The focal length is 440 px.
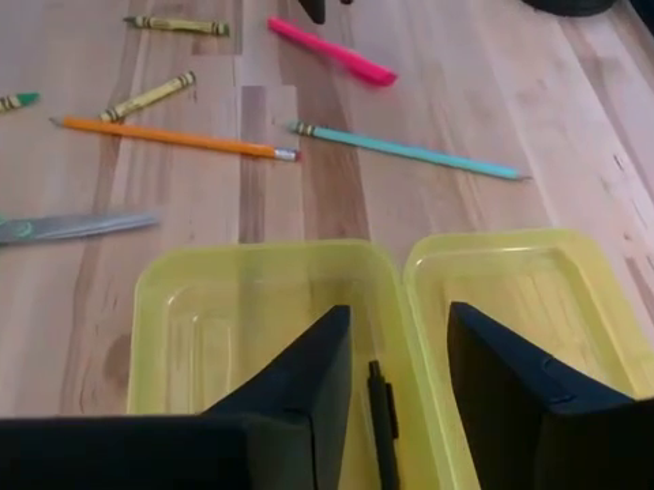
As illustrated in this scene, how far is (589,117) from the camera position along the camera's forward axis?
0.360 metres

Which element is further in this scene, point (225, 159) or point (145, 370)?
point (225, 159)

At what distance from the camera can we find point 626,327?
0.881 ft

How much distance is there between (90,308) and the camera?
27.1 centimetres

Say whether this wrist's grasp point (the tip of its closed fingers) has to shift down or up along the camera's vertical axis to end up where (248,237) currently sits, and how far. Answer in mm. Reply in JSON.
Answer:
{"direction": "up", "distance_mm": 23}

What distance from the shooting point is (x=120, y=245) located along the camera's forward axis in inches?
11.50

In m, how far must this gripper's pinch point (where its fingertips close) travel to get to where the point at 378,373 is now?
0.152

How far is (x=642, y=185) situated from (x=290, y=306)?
0.285 meters

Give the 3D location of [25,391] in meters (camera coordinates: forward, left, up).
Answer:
(0.247, 0.163, -0.079)

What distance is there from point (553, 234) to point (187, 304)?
0.821 ft

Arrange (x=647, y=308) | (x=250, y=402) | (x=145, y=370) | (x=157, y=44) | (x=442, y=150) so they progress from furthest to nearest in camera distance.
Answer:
(x=157, y=44) → (x=442, y=150) → (x=647, y=308) → (x=145, y=370) → (x=250, y=402)

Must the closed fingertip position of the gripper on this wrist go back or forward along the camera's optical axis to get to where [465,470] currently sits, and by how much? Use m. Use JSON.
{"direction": "forward", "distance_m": 0.120}

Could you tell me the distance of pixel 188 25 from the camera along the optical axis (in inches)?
15.63

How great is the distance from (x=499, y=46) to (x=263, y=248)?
29.8 cm

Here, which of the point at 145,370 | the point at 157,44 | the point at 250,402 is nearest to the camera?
the point at 250,402

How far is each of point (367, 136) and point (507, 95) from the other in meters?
0.135

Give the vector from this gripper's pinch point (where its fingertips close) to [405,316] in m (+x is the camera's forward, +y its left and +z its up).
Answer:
(0.163, -0.031, -0.026)

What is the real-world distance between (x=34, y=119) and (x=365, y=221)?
0.260 meters

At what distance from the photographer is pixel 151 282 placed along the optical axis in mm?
280

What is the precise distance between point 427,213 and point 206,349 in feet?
0.560

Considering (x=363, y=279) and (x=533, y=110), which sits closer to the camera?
(x=363, y=279)

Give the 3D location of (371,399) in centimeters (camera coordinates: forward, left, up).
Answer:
(24.4, -2.5, -8.6)

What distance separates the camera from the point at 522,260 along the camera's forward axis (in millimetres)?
291

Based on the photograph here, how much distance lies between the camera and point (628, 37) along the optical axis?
415 mm

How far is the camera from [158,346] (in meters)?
0.260

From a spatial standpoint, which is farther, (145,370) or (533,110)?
(533,110)

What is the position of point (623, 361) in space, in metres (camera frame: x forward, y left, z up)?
(0.258, -0.182, -0.072)
